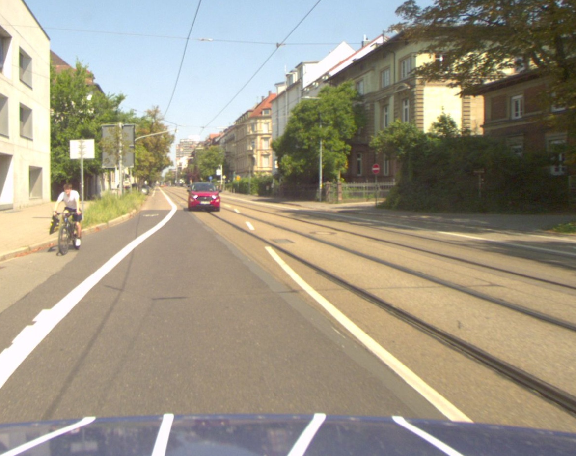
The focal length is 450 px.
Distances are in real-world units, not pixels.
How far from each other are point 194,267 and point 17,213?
1713 centimetres

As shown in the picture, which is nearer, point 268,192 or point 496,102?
point 496,102

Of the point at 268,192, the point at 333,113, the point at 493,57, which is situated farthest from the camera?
the point at 268,192

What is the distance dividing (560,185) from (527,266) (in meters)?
16.8

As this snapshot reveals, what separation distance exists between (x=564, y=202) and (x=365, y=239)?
1523cm

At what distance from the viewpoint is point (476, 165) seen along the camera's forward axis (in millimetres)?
25194

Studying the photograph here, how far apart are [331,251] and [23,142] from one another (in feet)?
68.9

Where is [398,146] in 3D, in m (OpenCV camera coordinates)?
(5.87, -4.81, 28.31)

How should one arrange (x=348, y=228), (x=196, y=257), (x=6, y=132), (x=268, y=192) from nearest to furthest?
(x=196, y=257) → (x=348, y=228) → (x=6, y=132) → (x=268, y=192)

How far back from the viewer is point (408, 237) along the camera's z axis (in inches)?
549

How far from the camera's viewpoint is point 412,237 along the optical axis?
13.9m

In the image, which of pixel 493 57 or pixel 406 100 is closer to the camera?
pixel 493 57

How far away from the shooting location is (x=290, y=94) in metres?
66.9

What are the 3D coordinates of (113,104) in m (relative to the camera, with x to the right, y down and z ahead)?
(-14.93, -10.50, 35.21)

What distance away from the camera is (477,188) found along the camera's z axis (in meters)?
25.3

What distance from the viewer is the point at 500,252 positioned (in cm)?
1164

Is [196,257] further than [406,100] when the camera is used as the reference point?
No

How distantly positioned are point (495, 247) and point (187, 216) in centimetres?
1247

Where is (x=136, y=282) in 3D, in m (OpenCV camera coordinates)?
(-2.68, 0.97, 7.47)

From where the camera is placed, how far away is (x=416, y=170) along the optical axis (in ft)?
88.8

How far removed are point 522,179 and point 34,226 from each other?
74.4 ft

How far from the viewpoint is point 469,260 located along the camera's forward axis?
10229mm

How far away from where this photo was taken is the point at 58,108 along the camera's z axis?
32.4m
